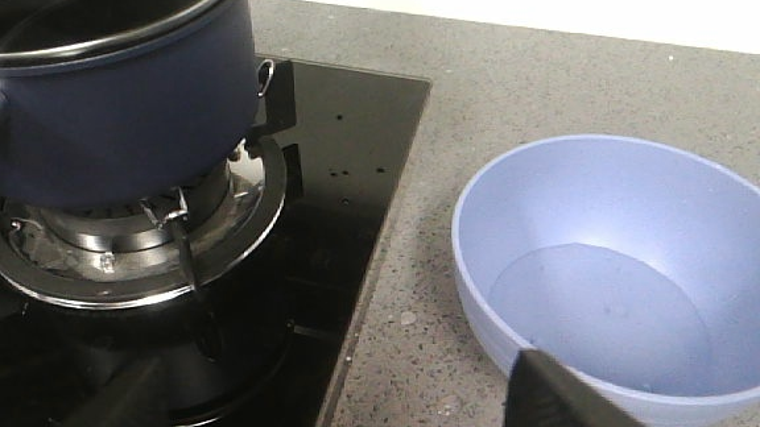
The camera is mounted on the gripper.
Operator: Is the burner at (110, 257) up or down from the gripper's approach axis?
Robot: down
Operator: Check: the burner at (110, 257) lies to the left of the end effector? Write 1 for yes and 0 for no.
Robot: 1
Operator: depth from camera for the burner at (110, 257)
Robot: 35.3 cm
